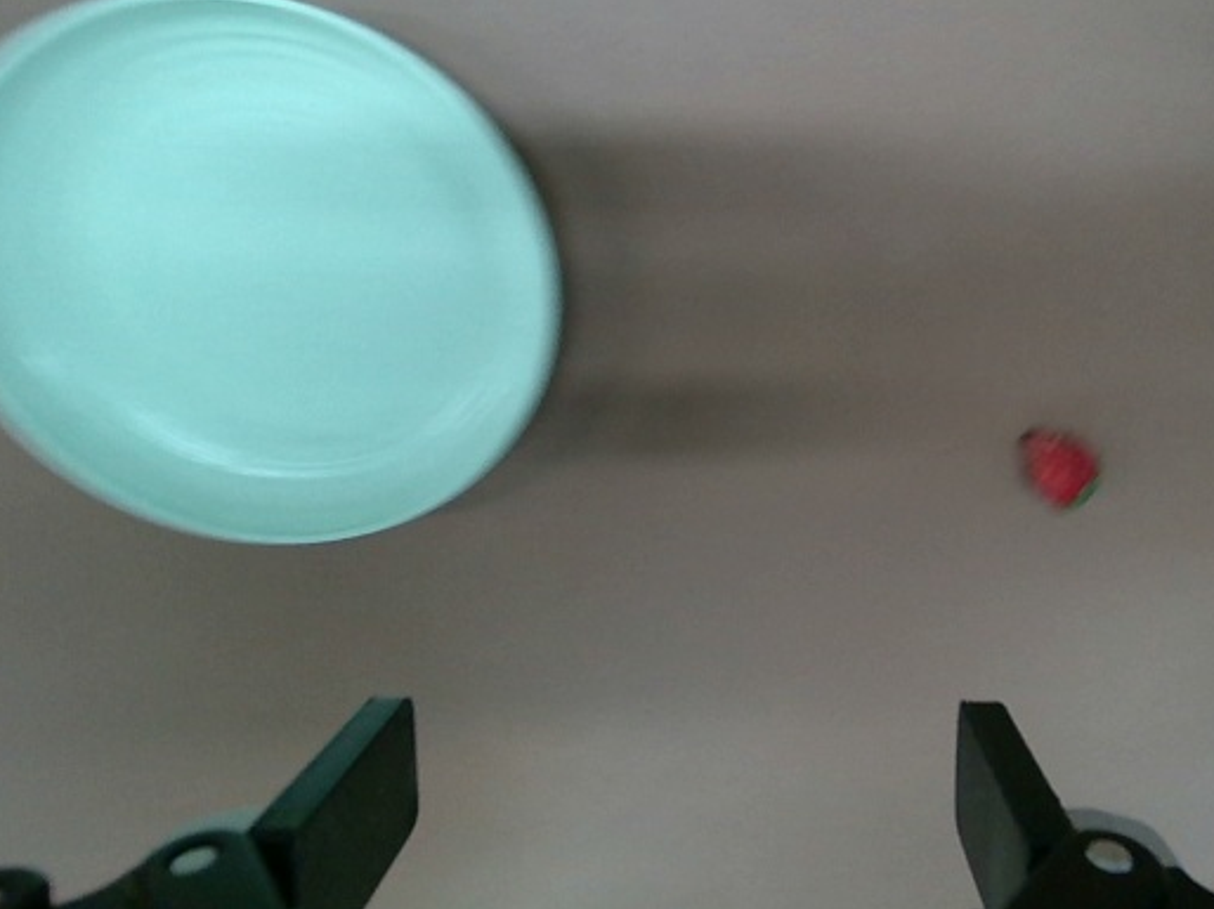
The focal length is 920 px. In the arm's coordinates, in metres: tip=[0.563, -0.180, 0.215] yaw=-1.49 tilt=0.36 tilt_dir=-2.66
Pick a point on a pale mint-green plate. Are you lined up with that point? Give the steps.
Pale mint-green plate: at (275, 286)
Where the gripper would land: (637, 311)
Gap right in the picture ≈ -0.131 m
Gap up in the picture ≈ 0.022 m
Picture right, in the arm's axes = (cos(yaw), sin(yaw)) = (cos(-1.49), sin(-1.49)) = (0.081, -0.997)
Picture up, in the arm's axes = (-sin(yaw), cos(yaw)) = (0.997, 0.081)
Move = gap right × picture right + gap up × picture up = -0.131 × (0.081, -0.997) + 0.022 × (0.997, 0.081) = (0.011, 0.132) m
Target = tip + move = (0.563, -0.180) + (0.011, 0.132) = (0.574, -0.048) m
Distance to move = √(0.011² + 0.132²) = 0.132 m
Lined up (within 0.02 m)? 0.132 ≥ 0.02, so no
